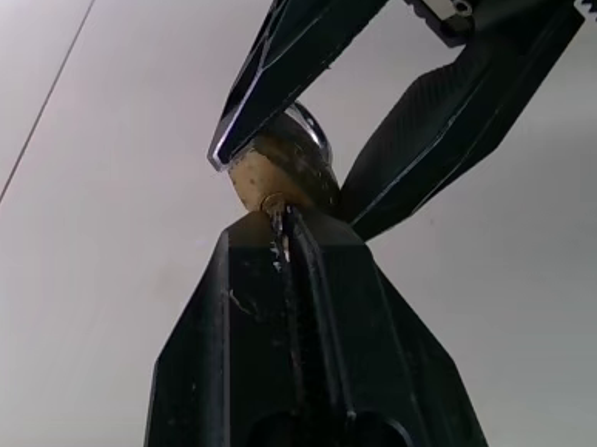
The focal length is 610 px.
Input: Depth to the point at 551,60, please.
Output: 128 millimeters
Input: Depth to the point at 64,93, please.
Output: 354 millimeters
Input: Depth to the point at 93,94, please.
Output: 352 millimeters
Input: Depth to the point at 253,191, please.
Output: 107 millimeters
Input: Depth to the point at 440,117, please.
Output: 116 millimeters
